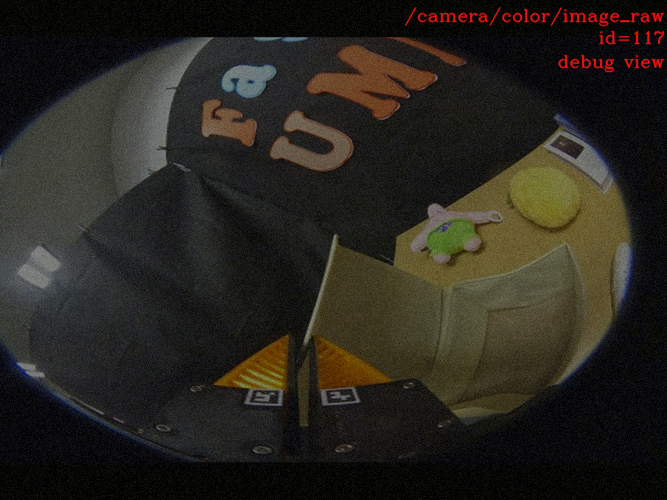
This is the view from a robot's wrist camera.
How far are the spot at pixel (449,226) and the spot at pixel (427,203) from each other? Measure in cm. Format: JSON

{"result_cm": 45.4}

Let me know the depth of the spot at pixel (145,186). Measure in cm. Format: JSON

{"result_cm": 73.1}

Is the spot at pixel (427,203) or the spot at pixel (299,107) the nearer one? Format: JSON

{"result": "spot at pixel (299,107)"}

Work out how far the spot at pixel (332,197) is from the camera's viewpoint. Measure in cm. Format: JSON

{"result_cm": 97.6}

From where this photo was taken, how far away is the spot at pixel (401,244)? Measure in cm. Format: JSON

{"result_cm": 83.6}

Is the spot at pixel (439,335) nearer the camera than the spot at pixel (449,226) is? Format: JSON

{"result": true}

